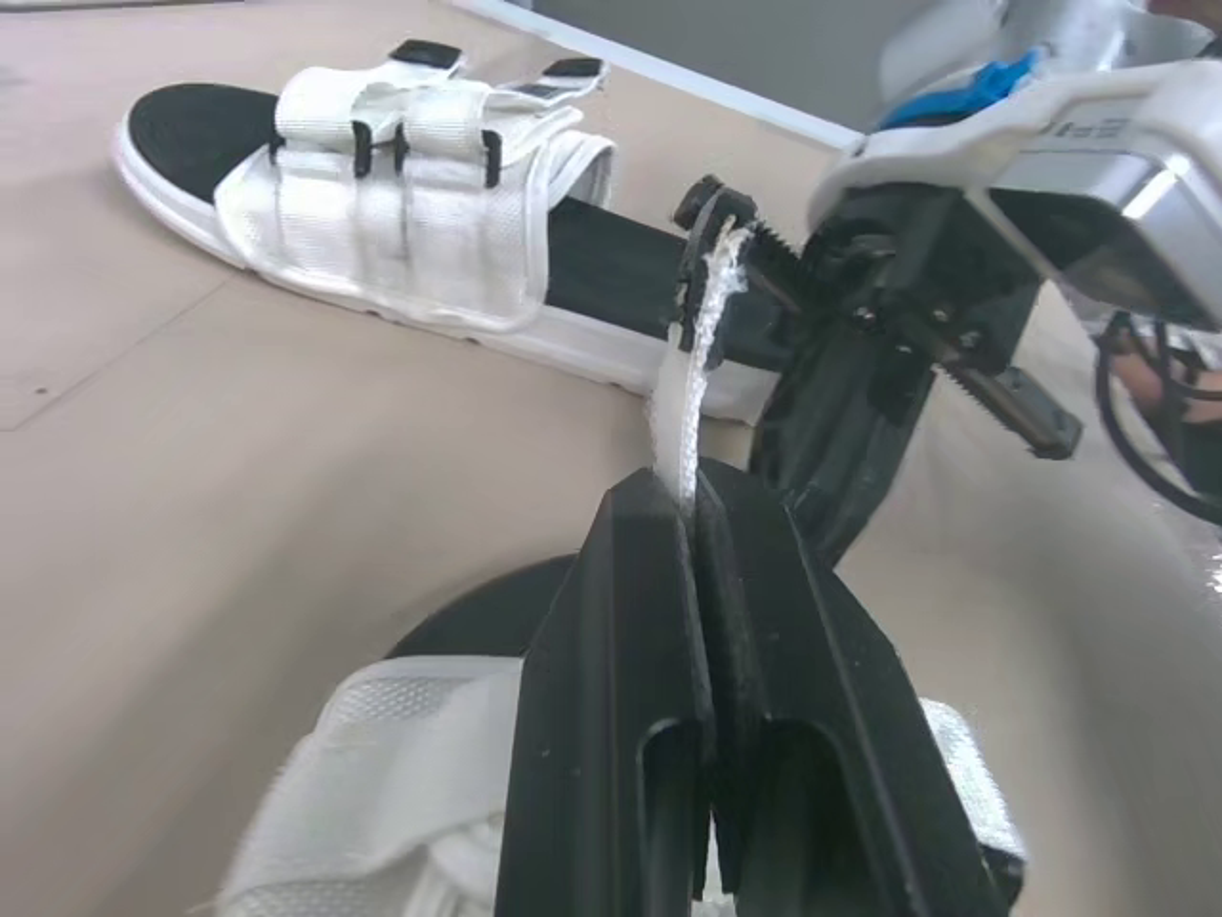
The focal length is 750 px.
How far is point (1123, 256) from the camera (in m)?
0.139
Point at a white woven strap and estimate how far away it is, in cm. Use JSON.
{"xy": [426, 230], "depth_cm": 22.5}
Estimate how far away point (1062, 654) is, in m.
0.237
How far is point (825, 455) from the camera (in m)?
0.184
